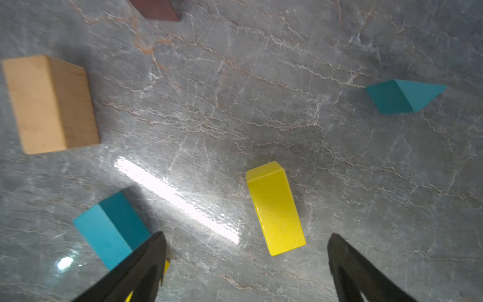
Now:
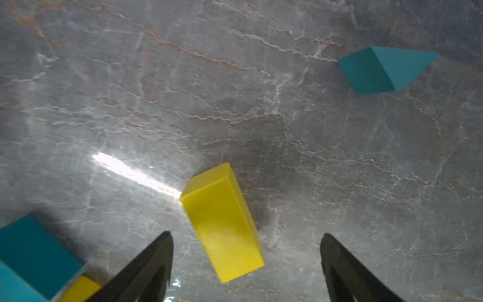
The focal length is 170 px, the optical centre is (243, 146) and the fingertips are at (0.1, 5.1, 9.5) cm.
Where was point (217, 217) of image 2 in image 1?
[272, 199]
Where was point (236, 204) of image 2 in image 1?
[288, 191]
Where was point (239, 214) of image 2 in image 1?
[290, 200]
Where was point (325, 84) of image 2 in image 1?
[355, 104]
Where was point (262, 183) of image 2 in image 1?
[301, 180]
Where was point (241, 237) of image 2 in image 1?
[290, 219]
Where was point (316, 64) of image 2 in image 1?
[349, 89]
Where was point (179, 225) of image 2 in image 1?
[232, 210]
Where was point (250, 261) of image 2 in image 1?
[295, 240]
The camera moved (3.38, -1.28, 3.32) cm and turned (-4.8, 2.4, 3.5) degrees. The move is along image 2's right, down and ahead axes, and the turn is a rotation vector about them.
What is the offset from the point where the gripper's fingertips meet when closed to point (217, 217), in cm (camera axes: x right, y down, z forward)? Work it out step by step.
In image 1: (272, 199)
Lens distortion: small
With the camera's turn undone = (272, 199) rotated by (4.8, -2.4, -3.5) degrees = (267, 182)
Disparity in x = 267 - 217 = 50 px
Pixels from centre = 267 - 243 = 24 px
Depth = (focal length * move right - pixels from centre * move ahead) / disparity = (170 * 3.38 - 24 * 3.32) / 50 = (574.6 - 79.68) / 50 = 494.92 / 50 = 9.9 cm
Right of the camera ~ -1.6 cm
Down from the camera ~ 3.8 cm
From the fingertips = (right, down, depth) - fingertips = (-1.6, 3.8, 9.9) - (0.1, 5.1, 9.5) = (-1.7, -1.3, 0.4) cm
Between the fingers? maybe
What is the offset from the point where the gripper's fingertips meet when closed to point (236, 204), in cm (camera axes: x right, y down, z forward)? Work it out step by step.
In image 1: (288, 191)
Lens distortion: small
With the camera's turn undone = (288, 191) rotated by (4.8, -2.4, -3.5) degrees = (282, 173)
Disparity in x = 282 - 236 = 46 px
Pixels from centre = 282 - 243 = 39 px
Depth = (focal length * move right - pixels from centre * move ahead) / disparity = (170 * 3.38 - 39 * 3.32) / 46 = (574.6 - 129.48) / 46 = 445.12 / 46 = 9.7 cm
Right of the camera ~ -0.4 cm
Down from the camera ~ 3.1 cm
From the fingertips = (right, down, depth) - fingertips = (-0.4, 3.1, 9.7) - (0.1, 5.1, 9.5) = (-0.5, -2.0, 0.2) cm
Between the fingers? maybe
